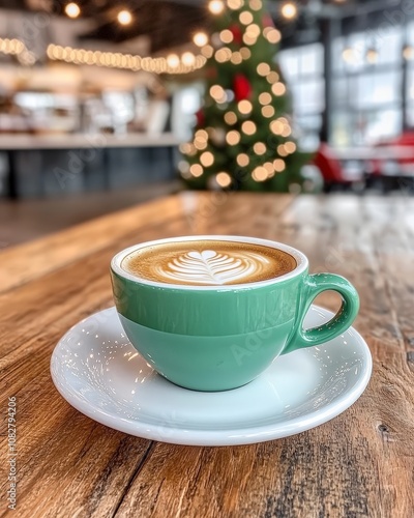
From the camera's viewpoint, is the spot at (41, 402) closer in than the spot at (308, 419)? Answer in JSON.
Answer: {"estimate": false}
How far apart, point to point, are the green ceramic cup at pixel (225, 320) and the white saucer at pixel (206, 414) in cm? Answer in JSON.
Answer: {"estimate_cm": 4.3}
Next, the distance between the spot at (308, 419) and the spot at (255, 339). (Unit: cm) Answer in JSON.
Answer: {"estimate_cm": 4.9}
